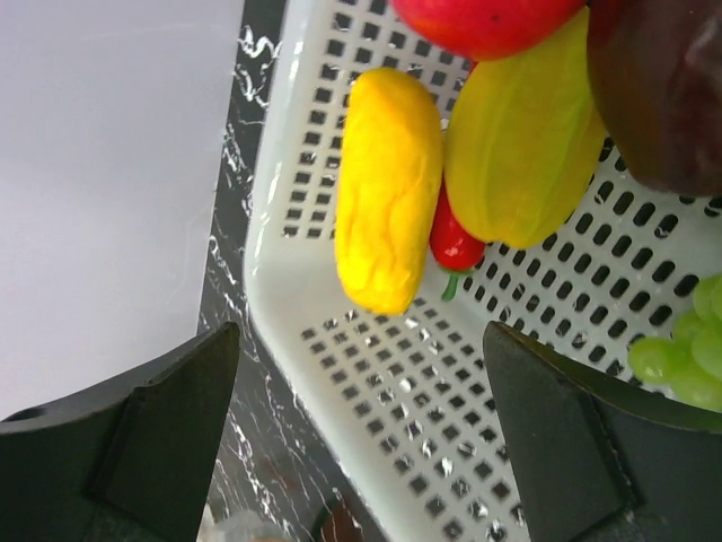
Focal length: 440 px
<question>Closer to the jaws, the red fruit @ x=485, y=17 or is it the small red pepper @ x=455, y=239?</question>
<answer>The small red pepper</answer>
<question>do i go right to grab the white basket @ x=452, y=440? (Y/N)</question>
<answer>Y</answer>
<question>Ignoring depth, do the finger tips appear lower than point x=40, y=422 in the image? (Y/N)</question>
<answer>N</answer>
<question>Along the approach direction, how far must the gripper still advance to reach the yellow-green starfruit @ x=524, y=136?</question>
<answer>Approximately 6.5 centimetres</answer>
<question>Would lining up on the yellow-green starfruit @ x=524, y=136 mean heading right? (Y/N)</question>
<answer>Y</answer>
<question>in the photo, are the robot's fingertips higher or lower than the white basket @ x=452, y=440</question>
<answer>Higher</answer>
